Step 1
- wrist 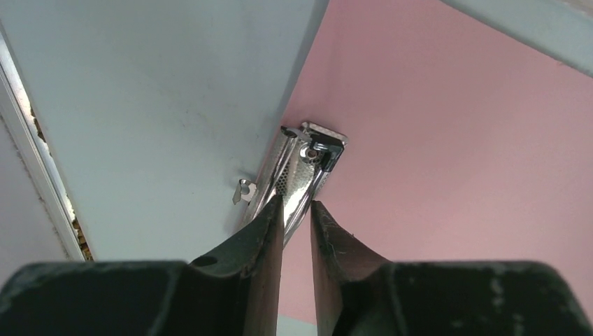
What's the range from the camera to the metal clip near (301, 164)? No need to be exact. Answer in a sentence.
The depth is 14 cm.
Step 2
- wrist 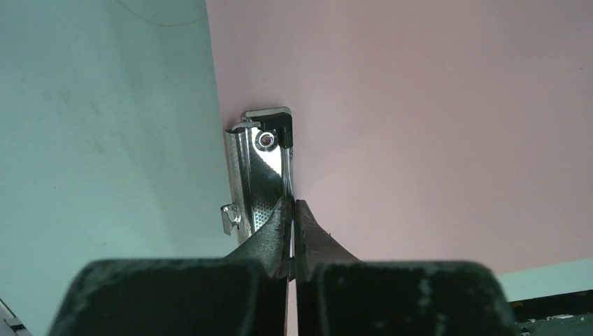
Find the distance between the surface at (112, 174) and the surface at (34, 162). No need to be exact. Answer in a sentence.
My estimate is 6 cm.
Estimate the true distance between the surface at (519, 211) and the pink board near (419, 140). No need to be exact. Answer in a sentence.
They're about 11 cm apart.
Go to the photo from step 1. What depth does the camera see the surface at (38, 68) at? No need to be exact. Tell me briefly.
Roughly 13 cm.
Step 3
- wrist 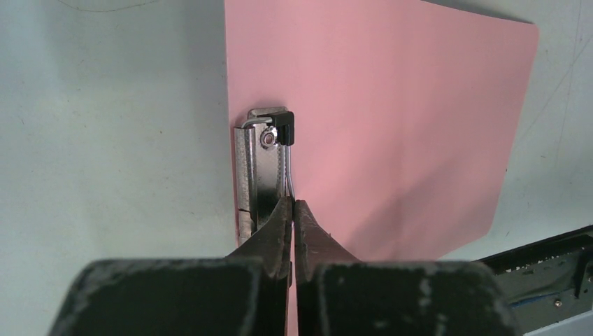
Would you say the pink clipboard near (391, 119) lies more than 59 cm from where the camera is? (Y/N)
N.
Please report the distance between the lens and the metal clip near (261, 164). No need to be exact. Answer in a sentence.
The camera is 14 cm from the metal clip near (261, 164).
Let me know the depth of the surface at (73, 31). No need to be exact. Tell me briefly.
20 cm from the camera.
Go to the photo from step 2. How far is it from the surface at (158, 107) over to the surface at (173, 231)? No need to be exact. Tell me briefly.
Best guess: 11 cm.
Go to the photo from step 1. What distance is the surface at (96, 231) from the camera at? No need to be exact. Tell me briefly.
Close to 19 cm.
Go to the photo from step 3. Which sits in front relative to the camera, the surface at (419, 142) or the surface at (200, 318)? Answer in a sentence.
The surface at (200, 318) is closest.
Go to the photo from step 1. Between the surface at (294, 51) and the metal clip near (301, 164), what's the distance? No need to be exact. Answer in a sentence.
They're about 5 cm apart.
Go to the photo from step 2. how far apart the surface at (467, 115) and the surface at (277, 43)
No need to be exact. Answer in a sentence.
The distance is about 14 cm.
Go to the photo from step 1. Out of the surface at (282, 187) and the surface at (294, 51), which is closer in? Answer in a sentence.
The surface at (294, 51) is closest.
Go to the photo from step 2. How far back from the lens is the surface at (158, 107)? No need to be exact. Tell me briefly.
21 cm from the camera.
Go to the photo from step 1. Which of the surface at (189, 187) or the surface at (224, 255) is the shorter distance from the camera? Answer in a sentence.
The surface at (224, 255) is in front.
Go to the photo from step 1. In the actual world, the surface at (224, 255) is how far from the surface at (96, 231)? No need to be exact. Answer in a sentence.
That's roughly 16 cm.
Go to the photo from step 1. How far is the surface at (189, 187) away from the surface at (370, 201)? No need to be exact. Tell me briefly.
Roughly 10 cm in a straight line.
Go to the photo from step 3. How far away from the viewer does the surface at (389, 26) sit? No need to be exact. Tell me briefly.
Around 22 cm.
